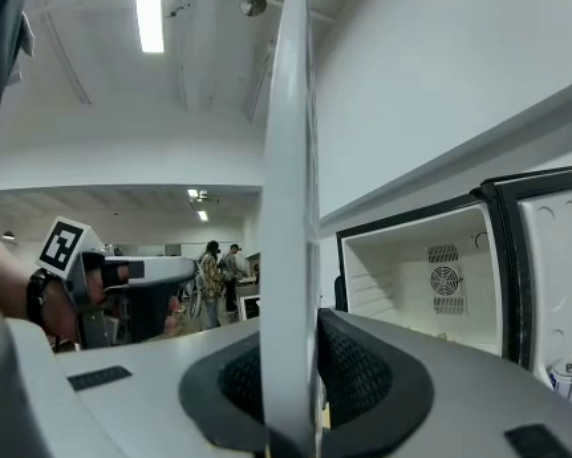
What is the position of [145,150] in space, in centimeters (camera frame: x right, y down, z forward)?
(-181.4, -95.7, 222.9)

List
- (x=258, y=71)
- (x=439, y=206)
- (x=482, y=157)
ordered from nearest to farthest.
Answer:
(x=439, y=206) < (x=482, y=157) < (x=258, y=71)

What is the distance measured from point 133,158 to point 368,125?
2.67 meters

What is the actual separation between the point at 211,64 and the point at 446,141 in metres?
2.49

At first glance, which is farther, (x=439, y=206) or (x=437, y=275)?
(x=437, y=275)

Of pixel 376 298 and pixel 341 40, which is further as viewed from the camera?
pixel 341 40

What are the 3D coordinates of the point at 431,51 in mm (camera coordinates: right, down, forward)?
(643, -816, 570)

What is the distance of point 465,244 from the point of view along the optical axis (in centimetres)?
39.5

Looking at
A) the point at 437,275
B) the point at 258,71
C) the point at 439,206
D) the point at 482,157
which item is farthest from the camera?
the point at 258,71

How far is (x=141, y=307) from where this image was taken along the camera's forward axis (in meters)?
0.20

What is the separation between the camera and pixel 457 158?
0.66 meters

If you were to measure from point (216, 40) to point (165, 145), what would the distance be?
55.56 inches

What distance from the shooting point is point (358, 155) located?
3.854 feet

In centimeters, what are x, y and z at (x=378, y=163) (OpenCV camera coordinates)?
(51.9, -36.7, 101.7)

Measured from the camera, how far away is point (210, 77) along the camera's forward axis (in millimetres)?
2061

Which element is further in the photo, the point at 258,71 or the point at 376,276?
the point at 258,71

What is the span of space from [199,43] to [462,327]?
110.47 inches

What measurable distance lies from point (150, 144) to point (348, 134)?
2443 millimetres

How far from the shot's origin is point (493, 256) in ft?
0.69

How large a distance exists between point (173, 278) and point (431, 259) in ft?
1.99

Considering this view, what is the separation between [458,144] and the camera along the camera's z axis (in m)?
0.57

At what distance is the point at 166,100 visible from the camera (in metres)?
2.37

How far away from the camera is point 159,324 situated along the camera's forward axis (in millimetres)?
212
